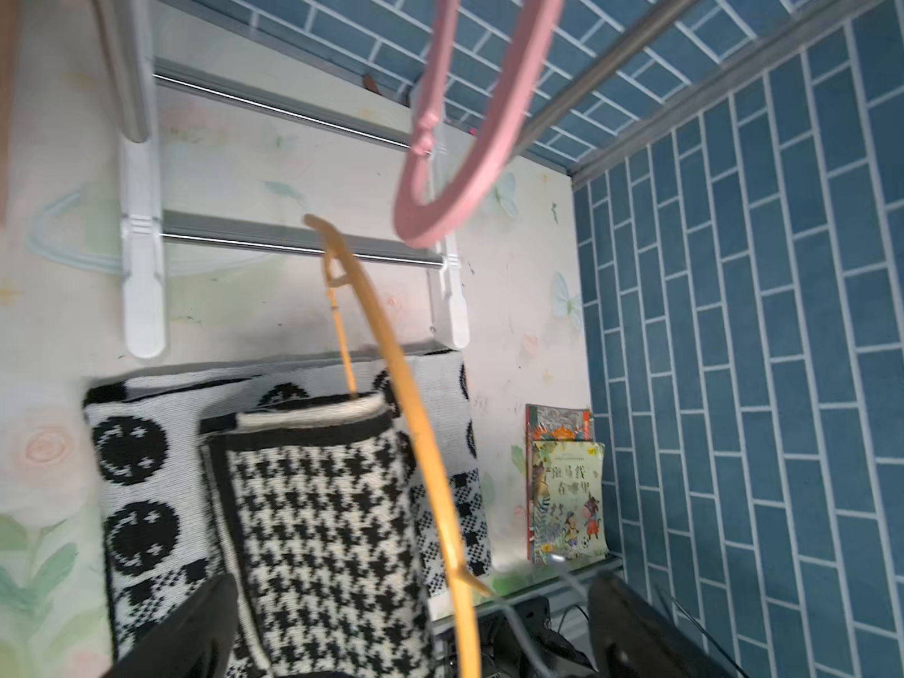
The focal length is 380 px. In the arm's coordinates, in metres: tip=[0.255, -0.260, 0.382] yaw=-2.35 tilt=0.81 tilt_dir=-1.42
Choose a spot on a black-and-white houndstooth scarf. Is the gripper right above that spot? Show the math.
Black-and-white houndstooth scarf: at (308, 469)
Where the gripper would land: (250, 459)
Gap right in the image ≈ 0.034 m
Gap up in the image ≈ -0.004 m
Image right, in the arm's axes = (cos(yaw), sin(yaw)) = (cos(-2.35), sin(-2.35)) = (-0.703, -0.711)
Image up, in the arm's axes = (-sin(yaw), cos(yaw)) = (0.711, -0.703)
Move = gap right × image right + gap up × image up = 0.034 × (-0.703, -0.711) + (-0.004) × (0.711, -0.703) = (-0.027, -0.021) m
Goal = tip + move = (0.255, -0.260) + (-0.027, -0.021) = (0.228, -0.281) m
Length of the move = √((-0.027)² + (-0.021)²) = 0.034 m
Lined up (within 0.02 m)? 0.034 ≥ 0.02, so no
